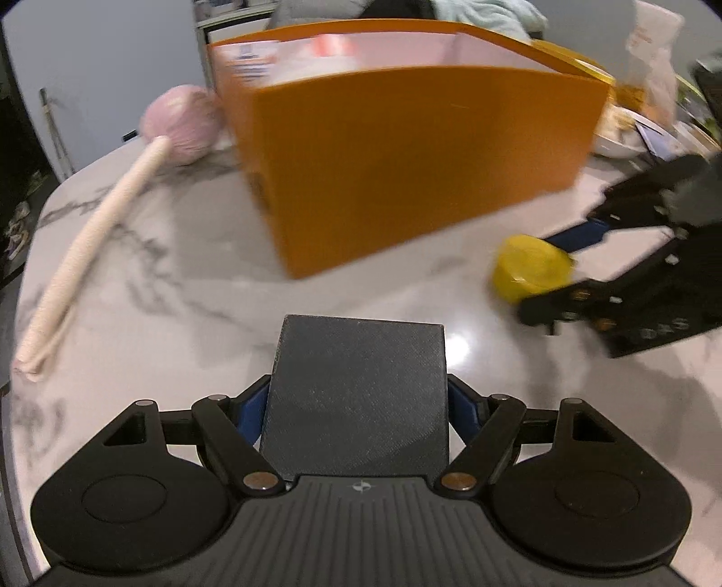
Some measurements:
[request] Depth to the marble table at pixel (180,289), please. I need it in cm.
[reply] Approx. 19.8 cm.
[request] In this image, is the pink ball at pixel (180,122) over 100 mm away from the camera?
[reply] Yes.
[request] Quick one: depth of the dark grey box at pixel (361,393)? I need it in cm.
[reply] Approx. 11.8 cm.
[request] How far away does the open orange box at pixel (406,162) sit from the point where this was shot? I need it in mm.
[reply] Approx. 165 mm.
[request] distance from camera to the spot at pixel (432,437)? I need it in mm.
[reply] Approx. 110 mm.
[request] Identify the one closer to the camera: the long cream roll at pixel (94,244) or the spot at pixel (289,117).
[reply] The spot at pixel (289,117).
